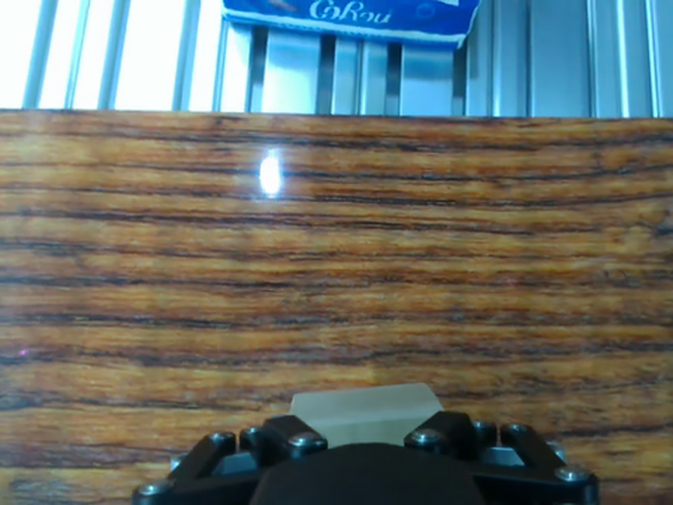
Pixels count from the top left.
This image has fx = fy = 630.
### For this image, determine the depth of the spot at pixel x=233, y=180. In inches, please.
13.9in

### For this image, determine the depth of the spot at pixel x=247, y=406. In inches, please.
12.9in

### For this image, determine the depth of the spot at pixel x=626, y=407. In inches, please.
13.2in

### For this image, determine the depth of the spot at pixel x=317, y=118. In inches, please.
14.3in

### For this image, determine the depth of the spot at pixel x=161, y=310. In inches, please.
13.3in

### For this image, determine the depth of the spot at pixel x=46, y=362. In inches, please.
13.0in

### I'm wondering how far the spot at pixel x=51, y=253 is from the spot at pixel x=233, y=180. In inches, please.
4.0in

